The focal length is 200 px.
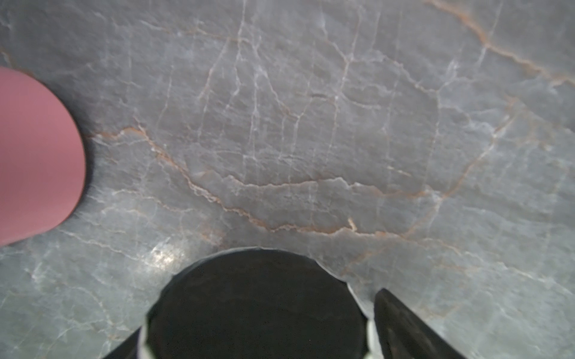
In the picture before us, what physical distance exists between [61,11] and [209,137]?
0.072 m

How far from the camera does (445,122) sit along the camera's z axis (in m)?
0.087

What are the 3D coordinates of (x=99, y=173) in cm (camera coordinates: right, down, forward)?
(-8.1, -0.3, 8.8)

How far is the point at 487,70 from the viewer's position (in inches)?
3.32

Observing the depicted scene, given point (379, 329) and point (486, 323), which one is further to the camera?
point (486, 323)

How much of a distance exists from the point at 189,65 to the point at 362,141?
3.10 inches

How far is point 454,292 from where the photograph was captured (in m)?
0.098

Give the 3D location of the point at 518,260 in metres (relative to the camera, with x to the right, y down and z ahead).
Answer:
(0.112, 0.036, 0.096)

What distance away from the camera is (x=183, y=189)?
89 millimetres

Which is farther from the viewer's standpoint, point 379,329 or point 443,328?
point 443,328

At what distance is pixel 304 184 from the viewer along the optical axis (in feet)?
0.294

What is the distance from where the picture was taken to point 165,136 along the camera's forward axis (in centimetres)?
8.6

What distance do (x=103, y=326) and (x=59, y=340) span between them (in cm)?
2.3

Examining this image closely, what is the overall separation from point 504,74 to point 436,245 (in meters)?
0.075

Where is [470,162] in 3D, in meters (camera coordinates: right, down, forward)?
(0.082, -0.008, 0.090)

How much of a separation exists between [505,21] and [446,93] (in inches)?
1.33

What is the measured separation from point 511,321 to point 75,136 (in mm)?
216

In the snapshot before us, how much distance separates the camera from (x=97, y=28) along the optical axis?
0.080 metres

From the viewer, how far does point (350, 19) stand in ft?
0.266

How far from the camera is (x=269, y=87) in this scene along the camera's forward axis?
84mm
